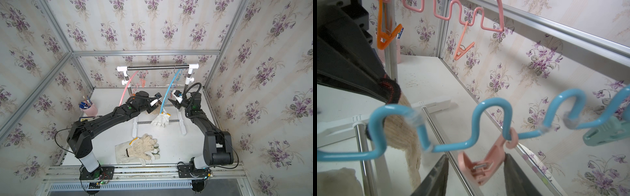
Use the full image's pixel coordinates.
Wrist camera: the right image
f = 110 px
Can you measure point [564, 13] to point [560, 55]? [centimeters]
Around 11.4 centimetres
Give an estimate of the distance between point [493, 8] and point [451, 187]. [centimeters]
Around 58.1 centimetres
Is point [560, 55] more than 17 centimetres from where the picture was taken?
Yes
Out of point [448, 65] and point [493, 8], which one is the farther away?
Point [448, 65]
